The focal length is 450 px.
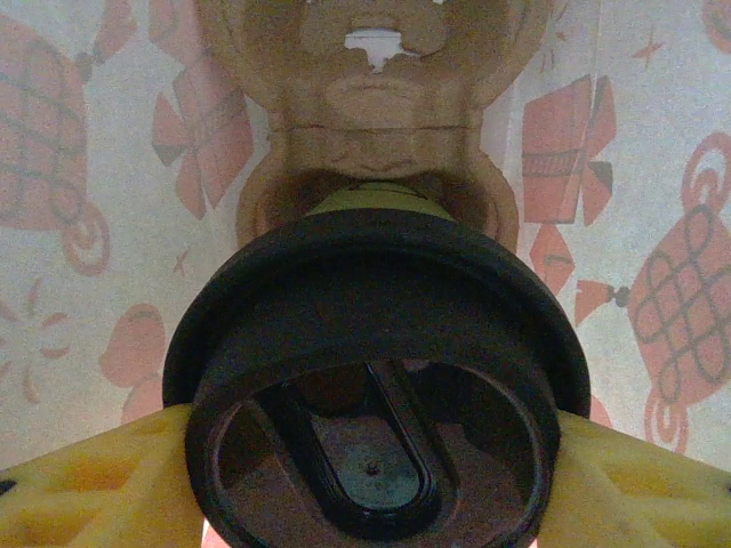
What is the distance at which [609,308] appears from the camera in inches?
6.88

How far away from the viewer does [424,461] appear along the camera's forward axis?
8.0 cm

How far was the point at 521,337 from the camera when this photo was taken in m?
0.078

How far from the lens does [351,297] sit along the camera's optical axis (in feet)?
0.233

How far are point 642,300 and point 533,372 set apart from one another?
5.04 inches

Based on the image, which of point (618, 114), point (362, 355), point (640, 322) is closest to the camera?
point (362, 355)

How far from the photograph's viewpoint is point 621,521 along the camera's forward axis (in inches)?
2.39

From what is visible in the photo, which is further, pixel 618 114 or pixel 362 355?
pixel 618 114

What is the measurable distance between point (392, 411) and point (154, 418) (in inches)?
1.81

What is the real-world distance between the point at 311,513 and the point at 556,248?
13.5 cm

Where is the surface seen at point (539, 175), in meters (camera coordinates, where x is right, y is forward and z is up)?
(0.068, 0.172, 0.038)

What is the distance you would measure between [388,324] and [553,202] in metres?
0.130

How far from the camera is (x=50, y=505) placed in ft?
0.198

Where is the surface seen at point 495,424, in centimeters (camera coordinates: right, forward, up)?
(2.2, 7.4, -2.5)

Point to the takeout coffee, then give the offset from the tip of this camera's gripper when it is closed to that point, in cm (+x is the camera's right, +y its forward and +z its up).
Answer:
[371,377], offset (0.0, -1.9, 1.6)

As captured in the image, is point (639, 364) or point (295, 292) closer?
point (295, 292)

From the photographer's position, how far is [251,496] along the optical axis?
80mm

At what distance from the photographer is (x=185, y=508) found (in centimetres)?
8.2

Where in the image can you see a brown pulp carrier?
[371, 103]
